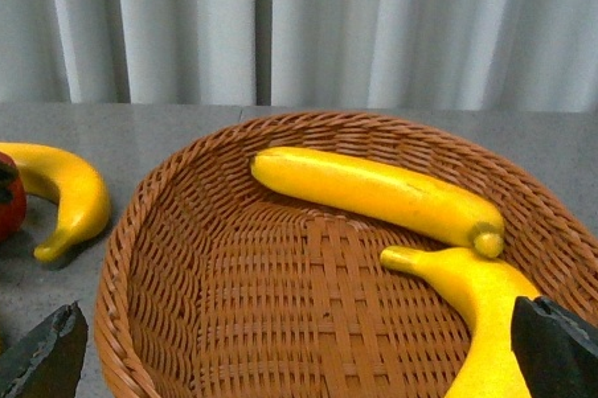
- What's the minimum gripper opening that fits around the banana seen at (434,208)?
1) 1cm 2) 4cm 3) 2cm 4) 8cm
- 2)
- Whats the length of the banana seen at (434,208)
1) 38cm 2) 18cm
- 2)
